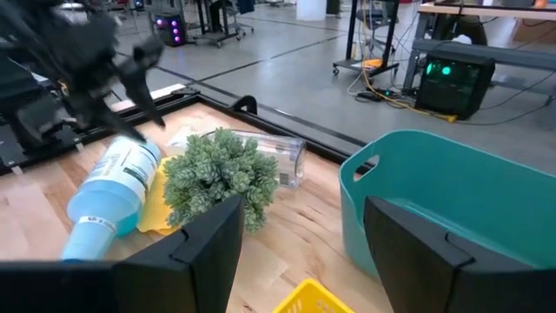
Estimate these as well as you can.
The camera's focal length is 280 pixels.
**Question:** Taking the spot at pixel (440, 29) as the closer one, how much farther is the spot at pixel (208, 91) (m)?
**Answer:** 0.61

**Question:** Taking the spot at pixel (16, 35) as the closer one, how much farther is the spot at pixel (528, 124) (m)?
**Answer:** 2.09

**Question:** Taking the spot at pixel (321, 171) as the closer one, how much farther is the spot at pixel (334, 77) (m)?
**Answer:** 2.94

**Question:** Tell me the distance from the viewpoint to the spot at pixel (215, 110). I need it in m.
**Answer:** 0.75

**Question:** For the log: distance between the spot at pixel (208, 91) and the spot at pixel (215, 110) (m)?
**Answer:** 2.58

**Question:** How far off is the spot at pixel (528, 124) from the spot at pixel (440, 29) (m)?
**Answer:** 1.12

